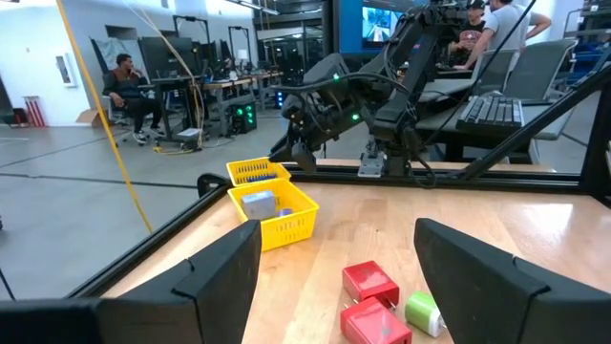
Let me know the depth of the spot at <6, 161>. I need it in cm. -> 409.3 cm
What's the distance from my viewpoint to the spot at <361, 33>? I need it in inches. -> 42.3 in
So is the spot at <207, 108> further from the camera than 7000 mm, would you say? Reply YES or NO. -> NO
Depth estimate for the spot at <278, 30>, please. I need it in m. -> 5.489 m
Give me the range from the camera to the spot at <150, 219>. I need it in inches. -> 96.7 in
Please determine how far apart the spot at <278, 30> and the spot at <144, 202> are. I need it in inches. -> 158.7 in
